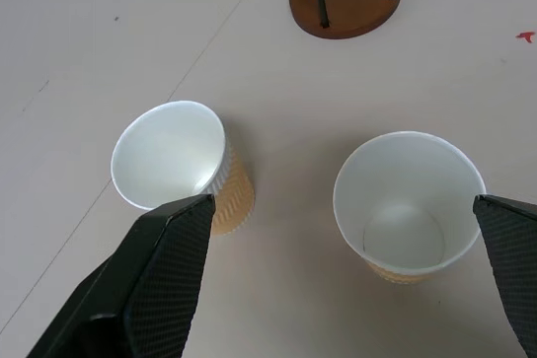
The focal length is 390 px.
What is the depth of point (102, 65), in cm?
40.6
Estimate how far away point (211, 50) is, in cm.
37.7
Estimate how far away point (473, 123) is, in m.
0.28
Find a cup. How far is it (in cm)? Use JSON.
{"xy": [174, 154], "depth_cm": 26.4}
